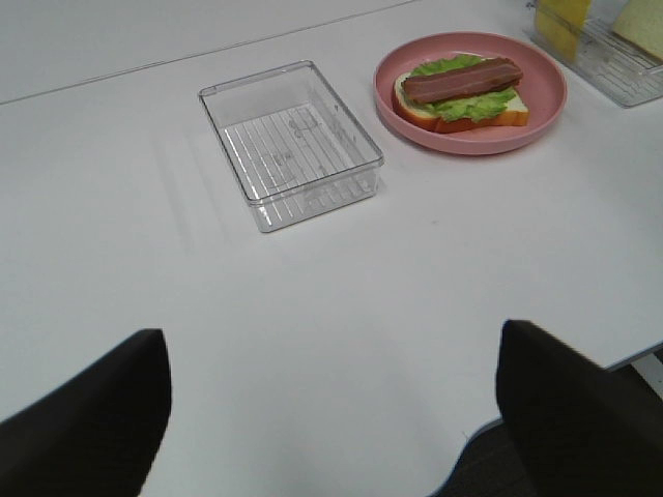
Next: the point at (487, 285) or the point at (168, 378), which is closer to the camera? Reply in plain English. The point at (168, 378) is in front.
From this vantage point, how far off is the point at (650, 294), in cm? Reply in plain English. Around 41.3 centimetres.
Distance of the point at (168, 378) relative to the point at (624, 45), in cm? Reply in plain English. About 72.2 centimetres, straight-line.
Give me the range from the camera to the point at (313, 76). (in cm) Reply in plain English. The camera is 57.0 centimetres from the point at (313, 76).
